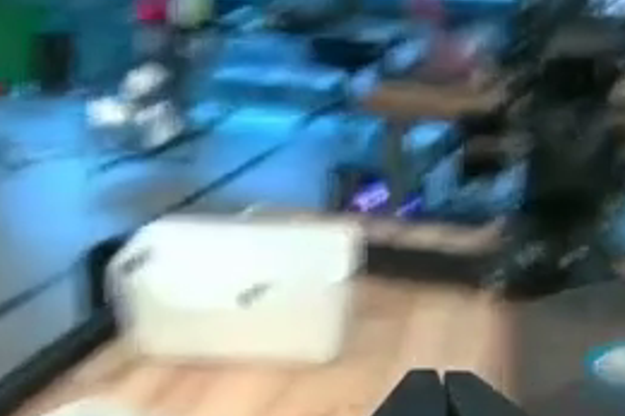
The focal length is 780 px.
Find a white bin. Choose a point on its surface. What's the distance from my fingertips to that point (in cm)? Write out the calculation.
Where the fingertips would meet: at (445, 404), depth: about 11.0 cm
White bin: at (227, 284), depth: about 74.3 cm
Forward = object depth - fingertip depth = 74.3 - 11.0 = 63.3 cm
Right of the fingertips: about -14.9 cm
Down from the fingertips: about -0.3 cm
Total distance = sqrt(forward^2 + right^2 + down^2) = sqrt(63.3^2 + (-14.9)^2 + (-0.3)^2) = 65.0 cm
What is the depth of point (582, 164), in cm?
57.6
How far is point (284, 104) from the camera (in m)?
4.714
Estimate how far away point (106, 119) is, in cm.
468.4
